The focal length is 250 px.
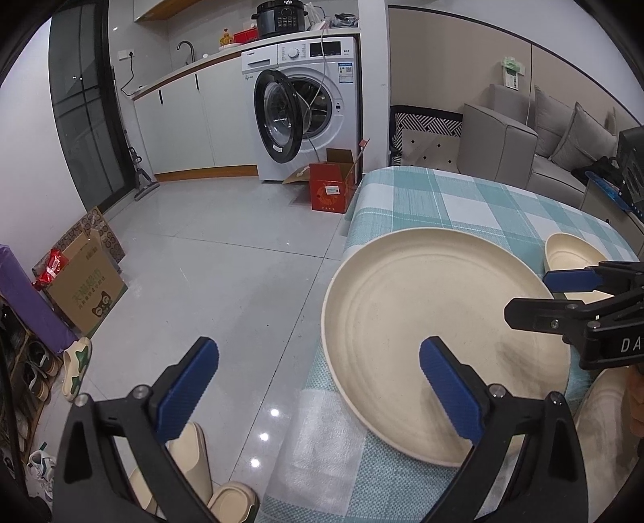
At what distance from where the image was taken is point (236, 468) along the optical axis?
0.43 metres

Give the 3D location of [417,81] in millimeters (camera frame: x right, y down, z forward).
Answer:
(661, -1261, 1221)

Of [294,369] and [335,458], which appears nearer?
[335,458]

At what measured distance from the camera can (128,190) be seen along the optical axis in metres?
1.58

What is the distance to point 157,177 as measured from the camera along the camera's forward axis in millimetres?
1805

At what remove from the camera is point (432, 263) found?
0.677 ft

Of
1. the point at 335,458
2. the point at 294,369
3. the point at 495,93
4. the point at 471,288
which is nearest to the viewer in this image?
the point at 335,458

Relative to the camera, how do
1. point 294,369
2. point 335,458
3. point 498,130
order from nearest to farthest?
point 335,458 < point 294,369 < point 498,130

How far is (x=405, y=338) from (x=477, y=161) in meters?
1.38

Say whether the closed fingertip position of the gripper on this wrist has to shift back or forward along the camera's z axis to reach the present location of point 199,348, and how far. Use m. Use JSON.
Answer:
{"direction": "back", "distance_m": 0.034}

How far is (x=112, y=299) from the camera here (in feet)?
2.56

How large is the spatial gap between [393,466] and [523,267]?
0.20 meters

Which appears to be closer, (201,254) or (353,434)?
(353,434)

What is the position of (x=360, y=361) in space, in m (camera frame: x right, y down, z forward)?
(0.027, 0.062, 0.156)

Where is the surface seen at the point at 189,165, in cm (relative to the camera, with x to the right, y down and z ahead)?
(-104.0, -81.0, 164.8)

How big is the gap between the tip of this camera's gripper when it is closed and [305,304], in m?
0.67

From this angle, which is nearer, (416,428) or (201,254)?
(416,428)

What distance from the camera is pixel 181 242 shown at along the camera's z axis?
1096 millimetres

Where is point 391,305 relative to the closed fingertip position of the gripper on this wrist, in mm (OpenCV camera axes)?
(55, -6, 53)

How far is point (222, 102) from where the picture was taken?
122.0cm

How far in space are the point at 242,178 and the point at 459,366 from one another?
5.713 ft

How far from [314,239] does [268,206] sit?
1.312ft

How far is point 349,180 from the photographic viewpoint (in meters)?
1.12

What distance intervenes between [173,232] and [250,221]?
460 mm

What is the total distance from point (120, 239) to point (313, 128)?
1359 mm

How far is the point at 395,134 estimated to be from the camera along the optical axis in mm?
1526

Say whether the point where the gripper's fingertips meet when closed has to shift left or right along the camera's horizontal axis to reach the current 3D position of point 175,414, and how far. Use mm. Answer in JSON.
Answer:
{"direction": "left", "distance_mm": 52}
